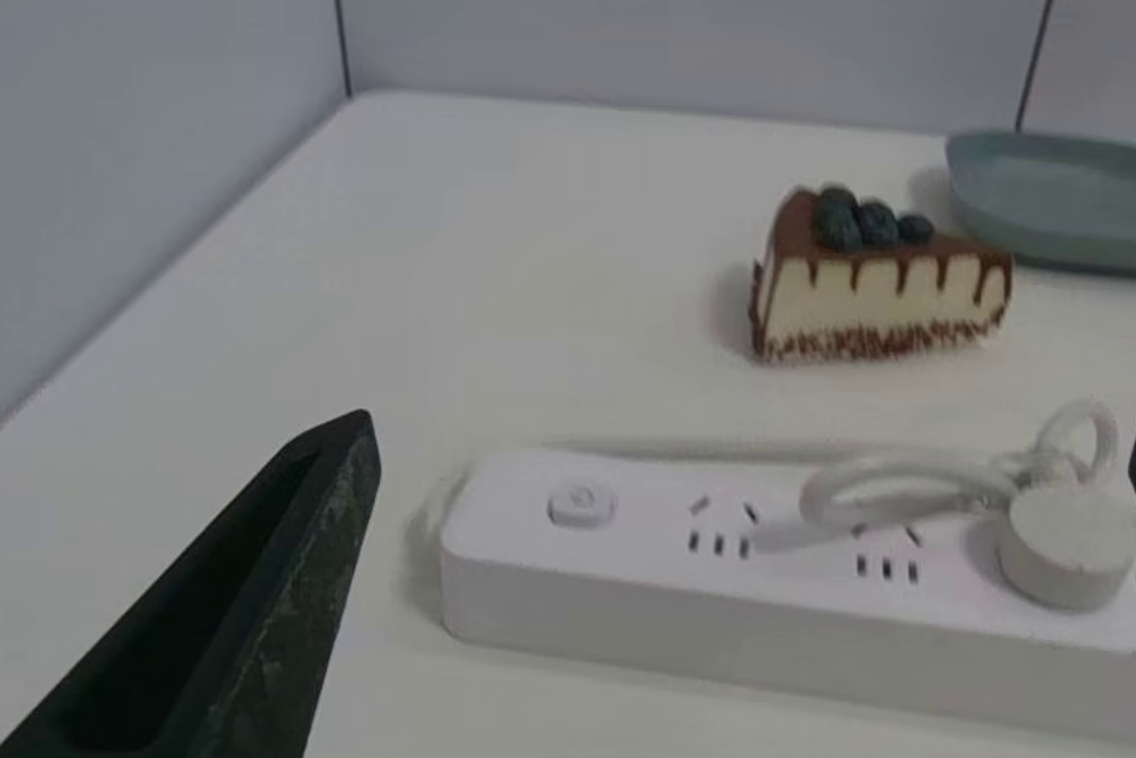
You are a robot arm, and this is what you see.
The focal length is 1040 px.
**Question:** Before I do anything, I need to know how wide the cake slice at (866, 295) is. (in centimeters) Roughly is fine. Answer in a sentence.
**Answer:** Measured across, the cake slice at (866, 295) comes to 6 cm.

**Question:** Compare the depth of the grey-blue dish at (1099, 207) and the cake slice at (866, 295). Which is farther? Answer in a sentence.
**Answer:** Between the grey-blue dish at (1099, 207) and the cake slice at (866, 295), the greater distance from the camera belongs to the grey-blue dish.

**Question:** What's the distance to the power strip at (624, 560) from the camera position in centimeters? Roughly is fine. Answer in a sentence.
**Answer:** Along the camera's viewing axis, the power strip at (624, 560) is 25 cm out.

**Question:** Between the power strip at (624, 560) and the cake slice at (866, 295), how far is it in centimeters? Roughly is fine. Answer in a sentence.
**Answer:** The cake slice at (866, 295) and the power strip at (624, 560) are 17 cm apart.

